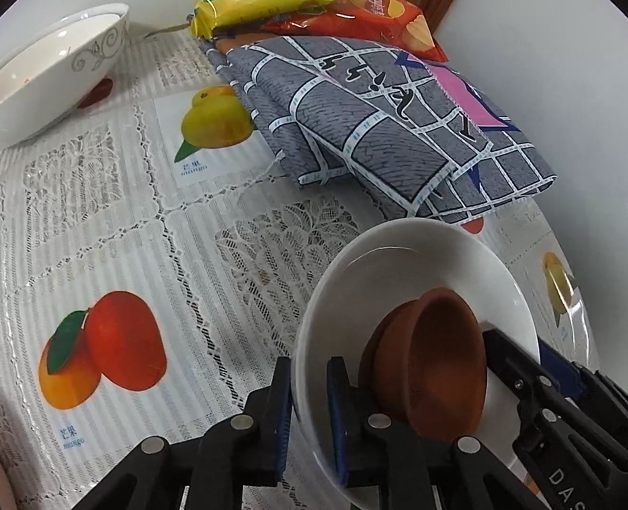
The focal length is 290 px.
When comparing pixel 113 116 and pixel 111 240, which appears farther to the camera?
pixel 113 116

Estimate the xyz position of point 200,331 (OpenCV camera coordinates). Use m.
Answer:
(-0.055, 0.036, 0.131)

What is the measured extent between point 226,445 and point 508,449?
0.410 ft

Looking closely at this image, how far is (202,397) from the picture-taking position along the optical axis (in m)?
0.118

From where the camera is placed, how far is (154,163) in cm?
16.2

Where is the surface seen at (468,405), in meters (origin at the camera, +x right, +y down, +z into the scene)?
(0.069, 0.065, 0.103)

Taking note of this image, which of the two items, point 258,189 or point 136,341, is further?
point 258,189

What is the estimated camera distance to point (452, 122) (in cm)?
21.5

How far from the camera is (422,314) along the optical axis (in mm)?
103

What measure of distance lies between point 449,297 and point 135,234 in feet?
0.523

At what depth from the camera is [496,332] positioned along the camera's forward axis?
118 millimetres

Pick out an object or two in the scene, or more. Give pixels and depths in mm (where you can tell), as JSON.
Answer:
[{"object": "brown clay bowl", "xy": [429, 366], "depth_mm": 110}, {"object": "folded grey checked cloth", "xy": [387, 119], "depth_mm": 132}, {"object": "white wall", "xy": [576, 104]}, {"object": "plain white bowl", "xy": [410, 257], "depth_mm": 122}, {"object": "large scroll-patterned white bowl", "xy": [40, 76]}]

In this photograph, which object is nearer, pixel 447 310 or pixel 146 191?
pixel 447 310

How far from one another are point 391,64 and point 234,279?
0.213m

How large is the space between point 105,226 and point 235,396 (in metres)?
0.121

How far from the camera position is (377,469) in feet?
0.189

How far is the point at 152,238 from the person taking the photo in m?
0.143

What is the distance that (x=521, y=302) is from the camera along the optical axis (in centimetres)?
11.5
